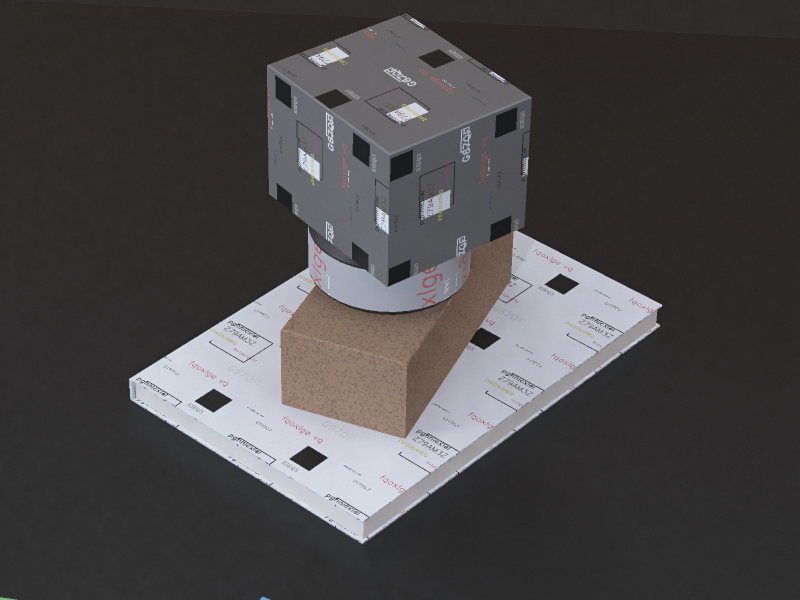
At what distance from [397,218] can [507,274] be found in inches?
6.92

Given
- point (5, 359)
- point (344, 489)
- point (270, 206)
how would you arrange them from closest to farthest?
point (344, 489) < point (5, 359) < point (270, 206)

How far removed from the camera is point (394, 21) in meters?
1.305

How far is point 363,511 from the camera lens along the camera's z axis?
124.5cm

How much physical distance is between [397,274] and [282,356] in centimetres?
8.3

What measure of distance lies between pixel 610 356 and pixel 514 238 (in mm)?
106

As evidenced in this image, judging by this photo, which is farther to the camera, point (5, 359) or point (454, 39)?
point (454, 39)

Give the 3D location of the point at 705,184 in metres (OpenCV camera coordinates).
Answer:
(0.184, -0.070, 1.511)

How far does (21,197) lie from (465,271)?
319 mm

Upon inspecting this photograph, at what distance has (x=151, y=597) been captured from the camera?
47.83 inches

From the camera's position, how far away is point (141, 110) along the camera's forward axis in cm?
156.6

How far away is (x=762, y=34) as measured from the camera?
3.010 metres

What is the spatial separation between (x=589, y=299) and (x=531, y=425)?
10.0cm

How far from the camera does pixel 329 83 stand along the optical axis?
125.5 centimetres

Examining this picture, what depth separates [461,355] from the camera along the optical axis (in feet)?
4.422

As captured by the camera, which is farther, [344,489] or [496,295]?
[496,295]

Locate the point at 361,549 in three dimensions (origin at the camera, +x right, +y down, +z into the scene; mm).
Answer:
(-19, 124, 1245)

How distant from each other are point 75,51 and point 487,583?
0.556m

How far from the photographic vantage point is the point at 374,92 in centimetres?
124.9

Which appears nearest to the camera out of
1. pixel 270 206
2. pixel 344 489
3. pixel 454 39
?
pixel 344 489

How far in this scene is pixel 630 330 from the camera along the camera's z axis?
4.510ft

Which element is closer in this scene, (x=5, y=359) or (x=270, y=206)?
(x=5, y=359)

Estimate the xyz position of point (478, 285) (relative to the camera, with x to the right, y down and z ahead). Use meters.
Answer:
(0.042, -0.008, 1.345)
